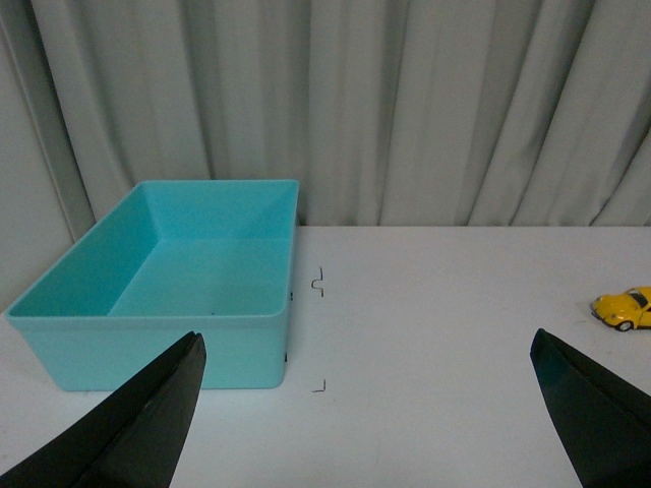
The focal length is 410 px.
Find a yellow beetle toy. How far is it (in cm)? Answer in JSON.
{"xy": [626, 307], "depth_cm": 47.2}
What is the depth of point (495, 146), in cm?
59.1
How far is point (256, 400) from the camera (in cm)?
39.7
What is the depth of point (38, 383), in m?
0.407
